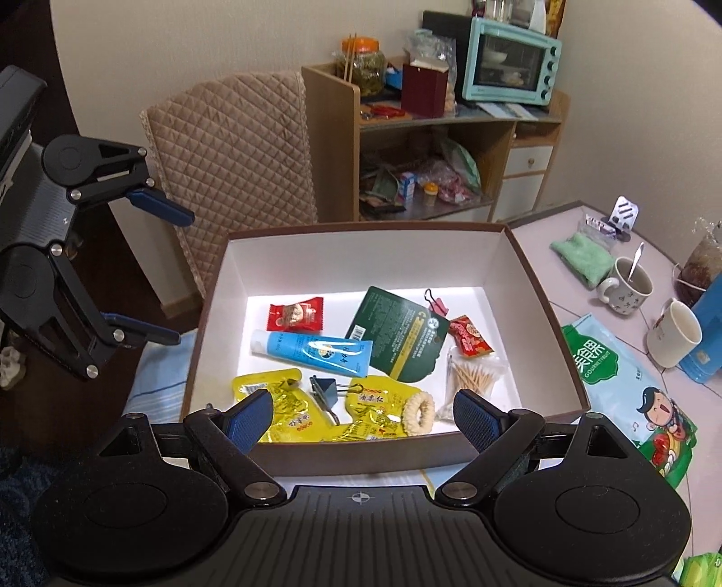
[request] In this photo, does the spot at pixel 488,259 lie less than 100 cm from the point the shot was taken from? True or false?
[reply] True
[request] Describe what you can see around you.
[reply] A large open box with a white interior sits on a table, holding a blue tube, yellow and red packets, a dark green card, a binder clip and a few other small items. Mugs, a green cloth and a blue-and-green package are on the table to the right. Behind it are a beige quilted chair and a wooden cabinet with a teal oven on top, and another gripper reaches in from the left.
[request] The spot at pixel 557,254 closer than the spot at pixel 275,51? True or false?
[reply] True
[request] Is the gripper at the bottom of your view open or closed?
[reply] It's open.
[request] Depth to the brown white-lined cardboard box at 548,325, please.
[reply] 30.1 cm
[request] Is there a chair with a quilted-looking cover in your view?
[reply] Yes, there is.
